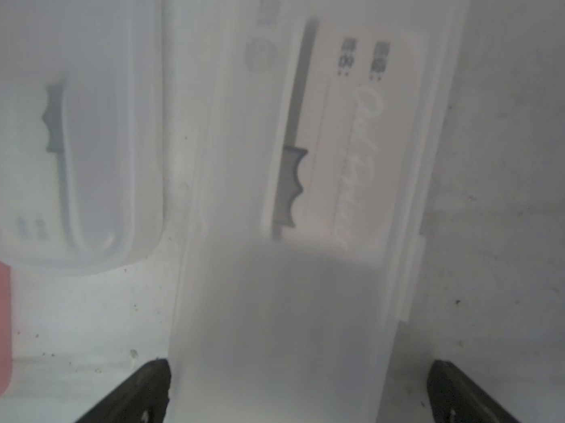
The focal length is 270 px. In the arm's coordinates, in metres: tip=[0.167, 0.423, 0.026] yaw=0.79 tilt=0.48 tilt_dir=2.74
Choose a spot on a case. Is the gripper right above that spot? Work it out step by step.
Case: pixel (64, 42)
Where the gripper would land: (308, 363)
Gap right in the image ≈ -0.094 m
Gap up in the image ≈ 0.116 m
Image right, in the arm's axes = (cos(yaw), sin(yaw)) = (cos(0.79), sin(0.79)) = (0.704, 0.710)
Image up, in the arm's axes = (-sin(yaw), cos(yaw)) = (-0.710, 0.704)
Move = gap right * image right + gap up * image up = -0.094 * (0.704, 0.710) + 0.116 * (-0.710, 0.704) = (-0.149, 0.015) m
Goal = tip + move = (0.167, 0.423) + (-0.149, 0.015) = (0.018, 0.438) m
Distance to move = sqrt((-0.149)^2 + 0.015^2) = 0.150 m
Lined up (within 0.02 m)? 0.150 >= 0.02, so no
